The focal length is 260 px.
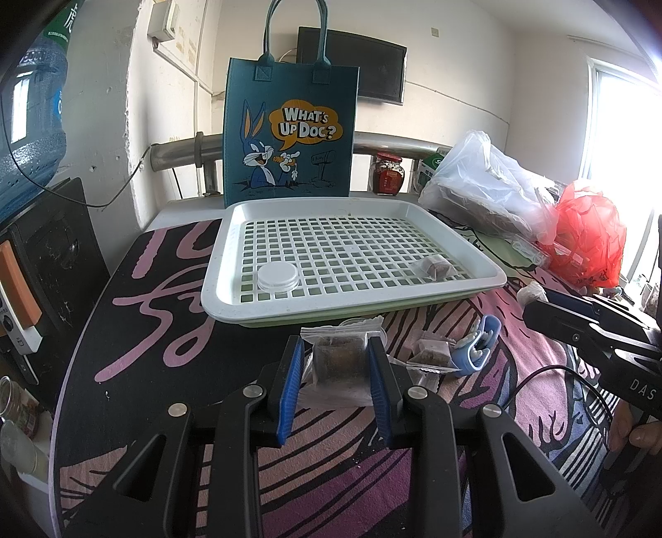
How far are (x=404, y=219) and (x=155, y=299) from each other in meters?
0.39

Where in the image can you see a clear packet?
(339,360)

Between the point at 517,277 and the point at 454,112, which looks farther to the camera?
the point at 454,112

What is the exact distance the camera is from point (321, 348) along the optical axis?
0.12 metres

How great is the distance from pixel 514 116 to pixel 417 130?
1.25m

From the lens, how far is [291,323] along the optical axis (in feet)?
0.66

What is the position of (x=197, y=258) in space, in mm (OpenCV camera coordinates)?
(-167, -24, 283)

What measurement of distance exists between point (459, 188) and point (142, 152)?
0.65 m

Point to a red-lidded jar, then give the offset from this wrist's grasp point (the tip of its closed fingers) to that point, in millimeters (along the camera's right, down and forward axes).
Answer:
[388,174], offset (132, -278, 426)

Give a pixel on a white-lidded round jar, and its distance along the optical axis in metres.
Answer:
(278, 276), 0.229 metres

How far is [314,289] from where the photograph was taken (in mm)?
238

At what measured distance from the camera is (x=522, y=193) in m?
0.40

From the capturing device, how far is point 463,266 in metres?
0.30

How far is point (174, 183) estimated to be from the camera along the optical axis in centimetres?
56.6

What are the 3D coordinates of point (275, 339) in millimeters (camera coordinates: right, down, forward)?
(-46, 50, 197)

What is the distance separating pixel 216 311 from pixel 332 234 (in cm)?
21.0

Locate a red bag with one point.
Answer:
(588, 236)

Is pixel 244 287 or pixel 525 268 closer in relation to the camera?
pixel 244 287

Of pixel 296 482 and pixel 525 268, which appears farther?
pixel 525 268

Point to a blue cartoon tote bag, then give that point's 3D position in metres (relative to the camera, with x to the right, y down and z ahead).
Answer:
(290, 133), at (-0.080, -0.274, 0.422)

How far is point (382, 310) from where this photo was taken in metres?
0.23

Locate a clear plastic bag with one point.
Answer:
(484, 182)

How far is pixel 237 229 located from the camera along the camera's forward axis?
1.048 ft
